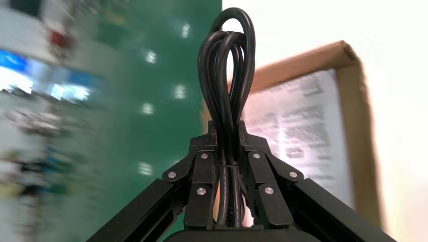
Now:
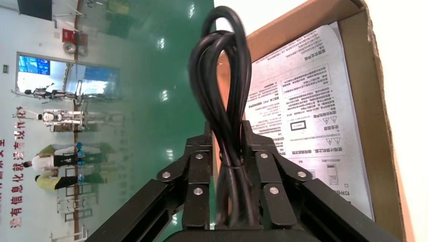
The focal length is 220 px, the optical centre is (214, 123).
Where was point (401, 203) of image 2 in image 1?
[382, 229]
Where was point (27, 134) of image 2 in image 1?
out of view
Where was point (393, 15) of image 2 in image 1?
[379, 71]
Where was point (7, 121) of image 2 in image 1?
out of view
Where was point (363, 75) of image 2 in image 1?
[354, 116]
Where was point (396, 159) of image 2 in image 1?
[379, 190]
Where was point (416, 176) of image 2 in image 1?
[394, 206]
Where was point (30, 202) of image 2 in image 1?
out of view
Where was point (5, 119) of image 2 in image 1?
out of view
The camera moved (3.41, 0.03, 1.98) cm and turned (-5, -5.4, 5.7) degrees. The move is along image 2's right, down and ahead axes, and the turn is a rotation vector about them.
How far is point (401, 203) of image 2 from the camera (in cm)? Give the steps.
In image 1: (382, 229)
Lens distortion: small
Without the rotation = (382, 229) rotated by (5, 5.4, -5.7) degrees = (420, 195)
Parallax in x = 420 - 401 = 19 px
Pixels from centre = 420 - 214 = 206 px
Depth = (focal length · move right - pixels from centre · move ahead) / parallax = (220 · 3.41 - 206 · 1.98) / 19 = (750.2 - 407.88) / 19 = 342.32 / 19 = 18.0 cm
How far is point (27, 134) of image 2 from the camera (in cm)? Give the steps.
In image 1: out of view, so can't triangulate
Depth by eye ≈ 401.9 cm
